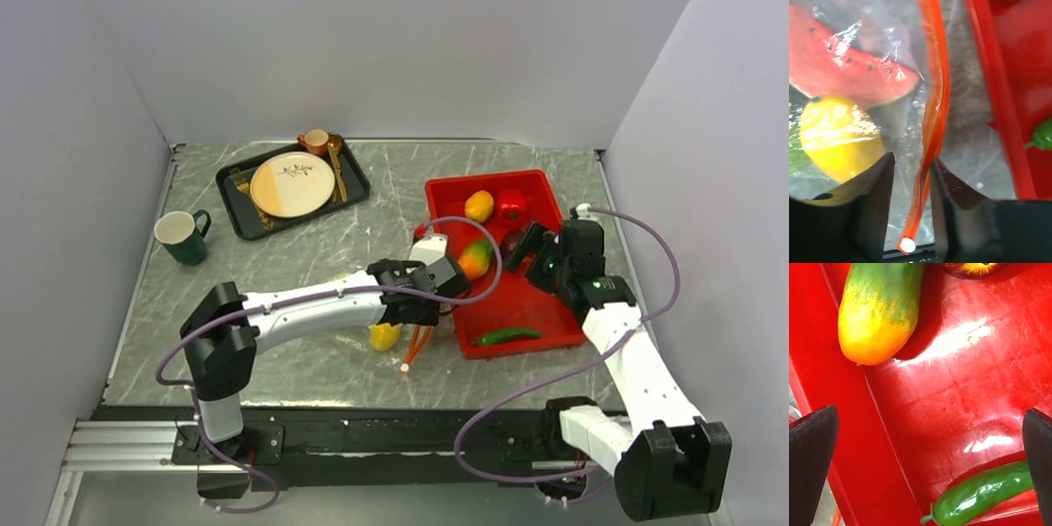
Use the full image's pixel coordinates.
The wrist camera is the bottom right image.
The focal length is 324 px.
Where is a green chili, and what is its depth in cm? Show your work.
Position in the image: (985, 495)
Opposite edges: (967, 478), (984, 512)
Size in the image = sqrt((984 - 967)^2 + (512 - 478)^2) = 38 px
True size: about 2.9 cm
Distance = focal length * true size / size in the image = 324 * 2.9 / 38 = 24.7 cm
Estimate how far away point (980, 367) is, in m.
0.271
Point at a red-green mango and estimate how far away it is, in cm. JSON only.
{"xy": [879, 295], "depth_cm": 24.1}
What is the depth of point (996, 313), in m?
0.261
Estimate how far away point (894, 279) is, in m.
0.242
